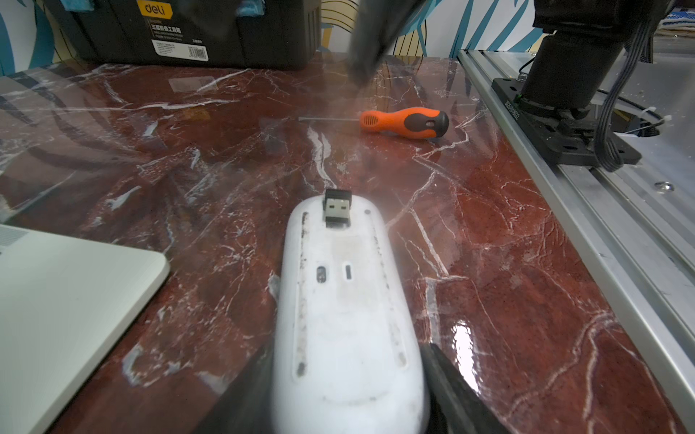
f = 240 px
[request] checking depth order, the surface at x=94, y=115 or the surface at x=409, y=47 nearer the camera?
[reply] the surface at x=94, y=115
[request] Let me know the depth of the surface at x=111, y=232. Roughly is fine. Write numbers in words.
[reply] fifteen centimetres
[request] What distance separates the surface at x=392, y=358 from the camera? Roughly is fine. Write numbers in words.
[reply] eight centimetres
